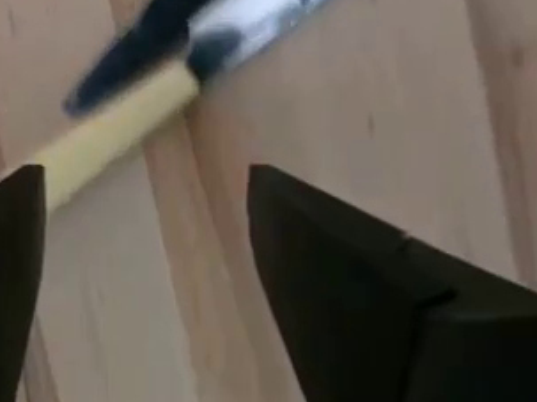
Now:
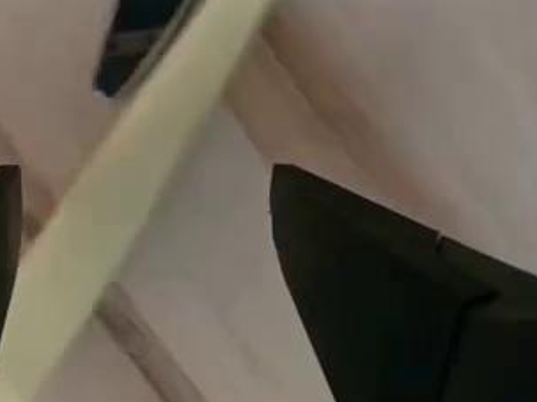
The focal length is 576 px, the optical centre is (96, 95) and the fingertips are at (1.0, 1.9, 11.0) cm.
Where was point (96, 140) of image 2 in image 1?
[45, 142]
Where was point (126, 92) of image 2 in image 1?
[80, 119]
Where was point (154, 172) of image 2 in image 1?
[75, 178]
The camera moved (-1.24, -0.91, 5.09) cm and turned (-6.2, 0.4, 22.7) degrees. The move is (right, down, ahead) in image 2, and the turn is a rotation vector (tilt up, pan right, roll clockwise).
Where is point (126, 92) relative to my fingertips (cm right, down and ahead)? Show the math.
In image 1: (80, 119)
Lens distortion: small
Without the rotation = (80, 119) rotated by (6.2, -0.4, -22.7) degrees = (74, 63)
Shift in x = 74 - 126 = -52 px
Pixels from centre = 74 - 96 = -22 px
Depth = (focal length × move right - pixels from centre × move ahead) / shift = (576 × (-1.24) - (-22) × 5.09) / (-52) = (-714.24 - (-111.98)) / (-52) = -602.26 / (-52) = 11.6 cm
Right of the camera = (x - centre x) × depth / focal length = (126 - 96) × 11.6 / 576 = 0.6 cm
Down from the camera = (y - centre y) × depth / focal length = (92 - 95) × 11.6 / 576 = -0.1 cm
From the fingertips = (right, down, depth) - fingertips = (0.6, -0.1, 11.6) - (1.0, 1.9, 11.0) = (-0.4, -2.0, 0.6) cm
Would the fingertips close on that exact spot? maybe
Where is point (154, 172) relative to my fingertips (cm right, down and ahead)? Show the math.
In image 1: (75, 178)
Lens distortion: small
Without the rotation = (75, 178) rotated by (6.2, -0.4, -22.7) degrees = (93, 119)
Shift in x = 93 - 154 = -61 px
Pixels from centre = 93 - 96 = -3 px
Depth = (focal length × move right - pixels from centre × move ahead) / shift = (576 × (-1.24) - (-3) × 5.09) / (-61) = (-714.24 - (-15.27)) / (-61) = -698.97 / (-61) = 11.5 cm
Right of the camera = (x - centre x) × depth / focal length = (154 - 96) × 11.5 / 576 = 1.2 cm
Down from the camera = (y - centre y) × depth / focal length = (172 - 95) × 11.5 / 576 = 1.5 cm
From the fingertips = (right, down, depth) - fingertips = (1.2, 1.5, 11.5) - (1.0, 1.9, 11.0) = (0.2, -0.4, 0.5) cm
Would the fingertips close on that exact spot? maybe
